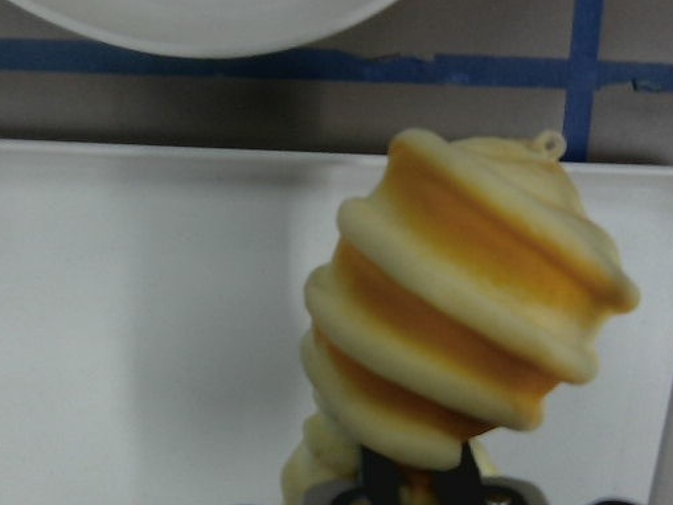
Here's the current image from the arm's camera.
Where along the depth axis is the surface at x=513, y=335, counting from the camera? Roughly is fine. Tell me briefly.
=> Its depth is about 12 cm.
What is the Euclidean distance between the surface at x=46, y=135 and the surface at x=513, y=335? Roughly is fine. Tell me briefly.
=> Close to 17 cm.
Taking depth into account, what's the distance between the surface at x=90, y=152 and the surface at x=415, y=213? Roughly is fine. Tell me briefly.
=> roughly 12 cm
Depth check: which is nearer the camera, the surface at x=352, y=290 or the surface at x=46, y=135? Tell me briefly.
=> The surface at x=352, y=290, it seems.
